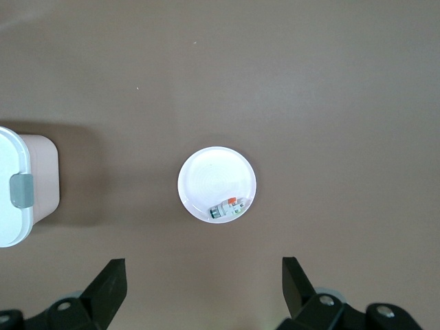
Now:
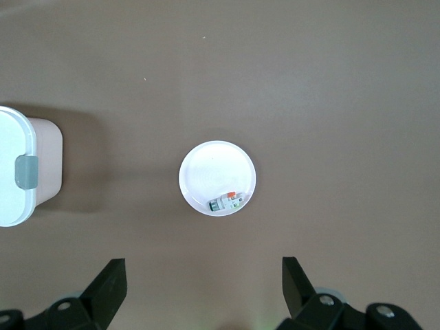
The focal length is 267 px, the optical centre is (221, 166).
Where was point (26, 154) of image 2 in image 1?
[20, 172]
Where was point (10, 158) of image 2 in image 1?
[4, 178]
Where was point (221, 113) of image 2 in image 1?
[217, 119]
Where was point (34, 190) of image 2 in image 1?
[31, 208]
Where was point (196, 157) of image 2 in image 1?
[194, 165]
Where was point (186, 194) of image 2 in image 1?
[186, 202]
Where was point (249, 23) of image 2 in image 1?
[240, 26]
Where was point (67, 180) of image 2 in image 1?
[65, 195]
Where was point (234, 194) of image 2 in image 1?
[235, 200]
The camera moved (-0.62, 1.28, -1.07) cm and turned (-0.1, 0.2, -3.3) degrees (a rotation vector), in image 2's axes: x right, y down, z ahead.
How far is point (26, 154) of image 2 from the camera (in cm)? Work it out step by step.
Same point in image 1: (20, 172)
Lens distortion: small
With the camera's turn undone = (20, 172) rotated by (0.1, -0.2, 3.3) degrees = (19, 160)
Shift in x = 19 - 26 = -7 px, too small to triangulate
Depth by eye: about 50.2 cm
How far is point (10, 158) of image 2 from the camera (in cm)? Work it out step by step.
Same point in image 1: (4, 178)
Lens distortion: small
With the camera's turn undone = (4, 178) rotated by (0.1, -0.2, 3.3) degrees = (2, 165)
Shift in x = 2 - 10 = -8 px, too small to triangulate
Depth by eye: about 50.0 cm
